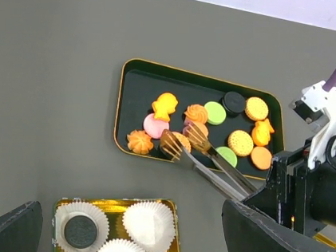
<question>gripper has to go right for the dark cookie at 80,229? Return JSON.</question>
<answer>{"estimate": false}</answer>
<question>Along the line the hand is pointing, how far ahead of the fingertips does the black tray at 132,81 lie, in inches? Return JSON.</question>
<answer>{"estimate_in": 15.5}</answer>
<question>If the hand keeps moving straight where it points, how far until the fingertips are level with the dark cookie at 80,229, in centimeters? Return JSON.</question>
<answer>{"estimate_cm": 13.1}</answer>
